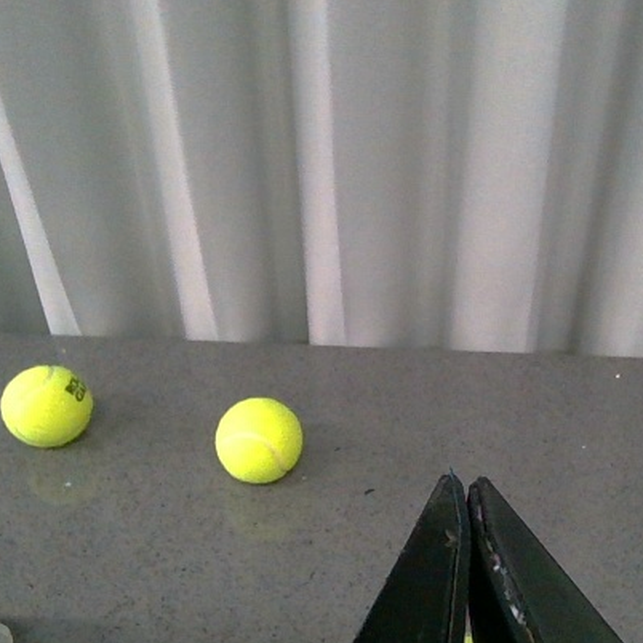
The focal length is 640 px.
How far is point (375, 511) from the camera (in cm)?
48.8
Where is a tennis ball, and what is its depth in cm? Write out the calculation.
Position in the image: (258, 440)
Edges: (228, 471), (289, 410)
Size in pixels = √((289 - 228)² + (471 - 410)²) = 86 px
Actual size ≈ 6.6 cm
Distance = focal length × actual size / size in pixels = 640 × 6.6 / 86 = 49.1 cm
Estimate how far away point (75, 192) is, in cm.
63.1
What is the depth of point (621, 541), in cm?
46.8
